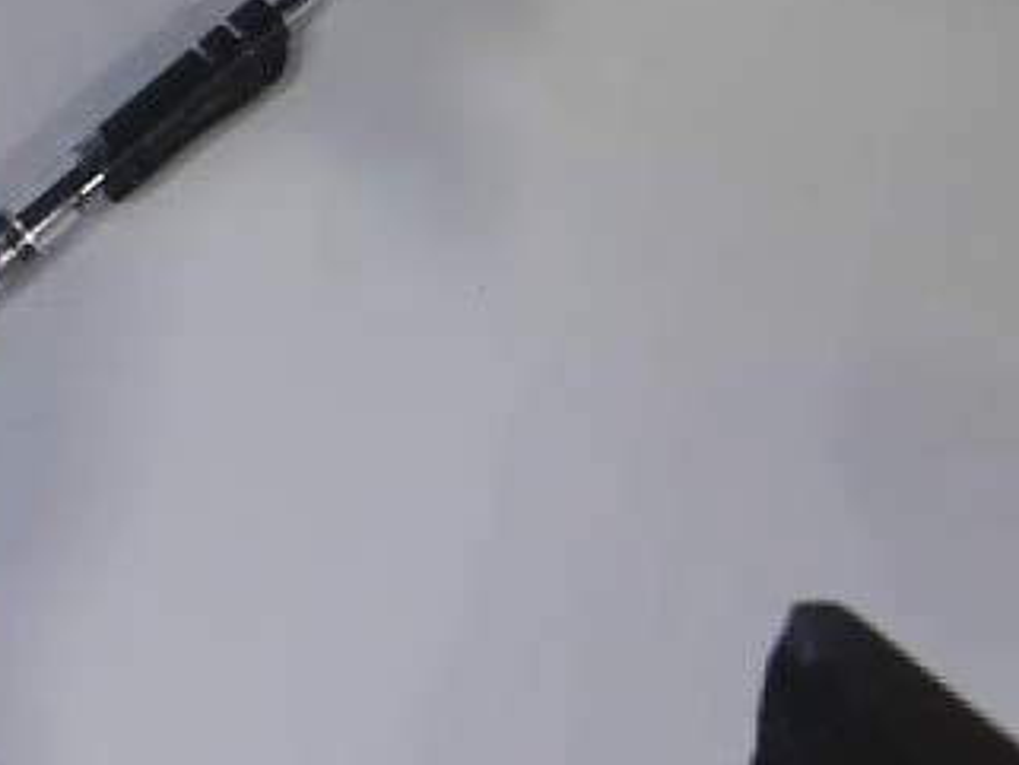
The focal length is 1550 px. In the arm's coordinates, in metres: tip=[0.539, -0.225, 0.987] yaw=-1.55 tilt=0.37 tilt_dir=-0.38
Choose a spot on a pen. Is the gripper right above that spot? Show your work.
Pen: at (17, 233)
Going straight down, the gripper lands at: (188, 373)
Offset right in the picture ~ -0.033 m
Offset up in the picture ~ 0.029 m
Picture right, in the arm's axes = (cos(yaw), sin(yaw)) = (cos(-1.55), sin(-1.55)) = (0.021, -1.000)
Picture up, in the arm's axes = (-sin(yaw), cos(yaw)) = (1.000, 0.021)
Move = offset right * picture right + offset up * picture up = -0.033 * (0.021, -1.000) + 0.029 * (1.000, 0.021) = (0.028, 0.034) m
Goal = tip + move = (0.539, -0.225) + (0.028, 0.034) = (0.567, -0.191) m
Distance to move = sqrt(0.028**2 + 0.034**2) = 0.044 m
Lined up (within 0.02 m)? 0.044 >= 0.02, so no
